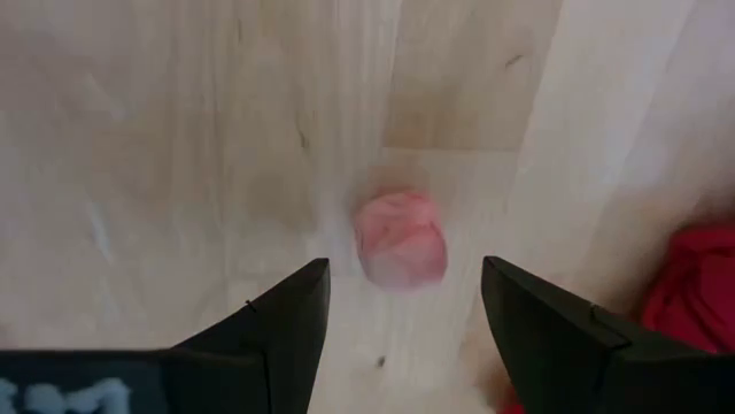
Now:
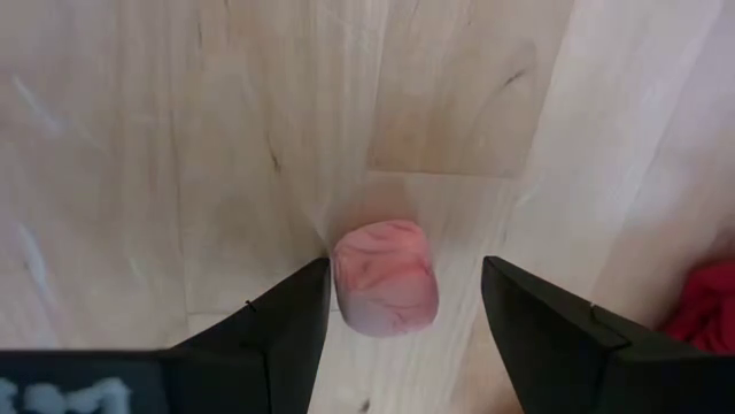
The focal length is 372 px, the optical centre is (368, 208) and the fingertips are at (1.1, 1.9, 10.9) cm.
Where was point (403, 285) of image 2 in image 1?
[417, 245]
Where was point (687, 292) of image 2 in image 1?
[670, 253]
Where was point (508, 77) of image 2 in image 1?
[507, 60]
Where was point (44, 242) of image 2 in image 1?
[105, 215]
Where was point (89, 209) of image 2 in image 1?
[142, 186]
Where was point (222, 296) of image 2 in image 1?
[256, 261]
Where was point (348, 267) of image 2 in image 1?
[369, 230]
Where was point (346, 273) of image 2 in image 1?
[367, 235]
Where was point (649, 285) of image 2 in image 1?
[636, 248]
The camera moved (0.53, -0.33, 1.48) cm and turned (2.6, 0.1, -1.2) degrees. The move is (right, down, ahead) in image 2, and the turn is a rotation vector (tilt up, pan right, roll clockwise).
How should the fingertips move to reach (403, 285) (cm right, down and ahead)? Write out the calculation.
Match in image 1: (417, 245)
Lens distortion: small
Corrected for the turn = (417, 245) rotated by (-2.6, -0.1, 1.2) degrees = (416, 263)
Shift in y = 263 - 285 = -22 px
Pixels from centre = 263 - 208 = 55 px
Depth = (focal length * move down - pixels from centre * move ahead) / shift = (372 * (-0.33) - 55 * 1.48) / (-22) = (-122.76 - 81.4) / (-22) = -204.16 / (-22) = 9.3 cm
Right of the camera = (x - centre x) * depth / focal length = (403 - 368) * 9.3 / 372 = 0.9 cm
Down from the camera = (y - centre y) * depth / focal length = (285 - 208) * 9.3 / 372 = 1.9 cm
From the fingertips = (right, down, depth) - fingertips = (0.9, 1.9, 9.3) - (1.1, 1.9, 10.9) = (-0.2, 0.0, -1.6) cm
Between the fingers? yes
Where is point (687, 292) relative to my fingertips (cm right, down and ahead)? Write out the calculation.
Match in image 1: (670, 253)
Lens distortion: small
Corrected for the turn = (670, 253) rotated by (-2.6, -0.1, 1.2) degrees = (670, 277)
Shift in x = 670 - 687 = -17 px
Pixels from centre = 670 - 368 = 302 px
Depth = (focal length * move right - pixels from centre * move ahead) / shift = (372 * 0.53 - 302 * 1.48) / (-17) = (197.16 - 446.96) / (-17) = -249.8 / (-17) = 14.7 cm
Right of the camera ~ 12.8 cm
Down from the camera ~ 3.4 cm
From the fingertips = (right, down, depth) - fingertips = (12.8, 3.4, 14.7) - (1.1, 1.9, 10.9) = (11.7, 1.5, 3.8) cm
Between the fingers? no
